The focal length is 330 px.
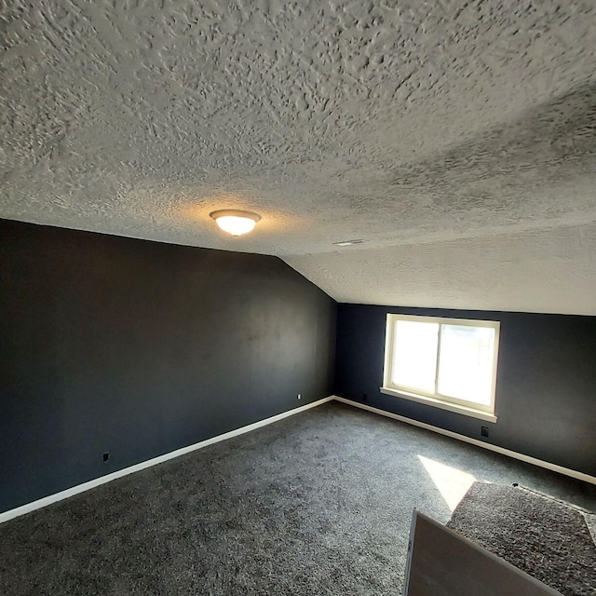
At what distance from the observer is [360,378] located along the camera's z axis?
526 centimetres

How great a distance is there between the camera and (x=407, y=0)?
56cm

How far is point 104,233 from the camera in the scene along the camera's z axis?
2.93 metres

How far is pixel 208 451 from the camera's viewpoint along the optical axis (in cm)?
367

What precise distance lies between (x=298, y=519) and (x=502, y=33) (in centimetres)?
306

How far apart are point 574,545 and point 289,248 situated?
3114 mm

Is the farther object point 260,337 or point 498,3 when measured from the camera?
point 260,337

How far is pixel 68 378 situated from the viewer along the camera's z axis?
9.11 feet

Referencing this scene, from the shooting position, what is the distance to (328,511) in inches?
108

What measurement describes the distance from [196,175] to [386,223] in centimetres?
136

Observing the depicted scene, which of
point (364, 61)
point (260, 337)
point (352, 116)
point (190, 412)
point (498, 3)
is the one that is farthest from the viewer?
point (260, 337)

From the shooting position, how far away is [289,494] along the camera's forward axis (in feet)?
9.64

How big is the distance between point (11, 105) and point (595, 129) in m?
1.74

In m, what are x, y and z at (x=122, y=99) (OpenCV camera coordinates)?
(-0.48, -0.54, 0.89)

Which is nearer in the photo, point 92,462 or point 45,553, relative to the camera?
point 45,553

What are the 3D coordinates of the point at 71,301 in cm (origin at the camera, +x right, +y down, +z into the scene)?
(-192, 3, 277)

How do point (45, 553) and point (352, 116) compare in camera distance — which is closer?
point (352, 116)

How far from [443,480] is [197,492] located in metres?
2.39

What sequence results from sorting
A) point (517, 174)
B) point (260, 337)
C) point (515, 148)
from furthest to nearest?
point (260, 337), point (517, 174), point (515, 148)

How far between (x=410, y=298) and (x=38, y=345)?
13.3ft

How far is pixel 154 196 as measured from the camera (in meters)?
1.80

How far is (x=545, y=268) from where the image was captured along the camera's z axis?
2.79 metres

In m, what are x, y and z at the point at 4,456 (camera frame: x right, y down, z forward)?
(-2.24, 1.21, 2.49)
